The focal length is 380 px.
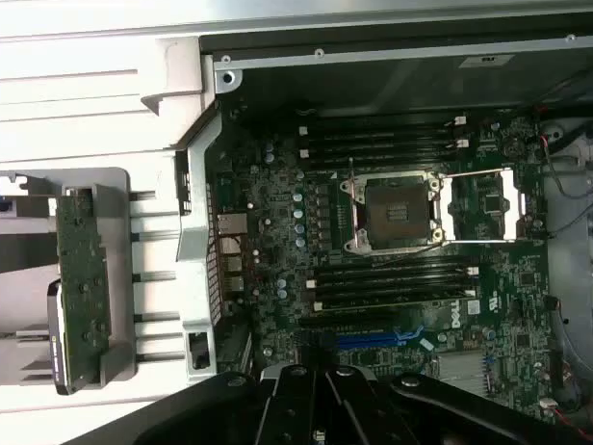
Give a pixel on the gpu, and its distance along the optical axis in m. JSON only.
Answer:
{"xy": [82, 281], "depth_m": 0.305}

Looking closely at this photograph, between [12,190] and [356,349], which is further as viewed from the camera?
[356,349]

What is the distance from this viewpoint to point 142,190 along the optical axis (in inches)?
14.41

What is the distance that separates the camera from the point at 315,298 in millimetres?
342

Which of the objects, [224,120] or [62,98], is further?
[62,98]

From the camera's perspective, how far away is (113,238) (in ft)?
1.187

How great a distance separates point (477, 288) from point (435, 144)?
0.461ft

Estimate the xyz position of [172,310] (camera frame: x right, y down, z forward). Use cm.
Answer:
(-12.1, 8.6, 36.8)

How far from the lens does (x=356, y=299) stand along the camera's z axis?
35.0cm

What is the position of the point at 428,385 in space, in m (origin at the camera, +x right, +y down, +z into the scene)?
(0.036, 0.044, 0.101)

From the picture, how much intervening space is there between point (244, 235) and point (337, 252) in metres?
0.088

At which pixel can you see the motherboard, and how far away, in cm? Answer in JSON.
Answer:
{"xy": [274, 243], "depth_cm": 35.2}

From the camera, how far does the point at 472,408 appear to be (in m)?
0.089

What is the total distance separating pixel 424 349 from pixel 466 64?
250 millimetres

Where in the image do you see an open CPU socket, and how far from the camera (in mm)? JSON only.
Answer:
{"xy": [395, 210], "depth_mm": 353}

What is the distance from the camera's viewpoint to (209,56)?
0.661 ft

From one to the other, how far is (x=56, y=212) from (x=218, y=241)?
12.2 centimetres

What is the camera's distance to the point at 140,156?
1.198 ft

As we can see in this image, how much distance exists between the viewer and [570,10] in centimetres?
36.6

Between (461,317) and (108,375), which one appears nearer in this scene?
(108,375)
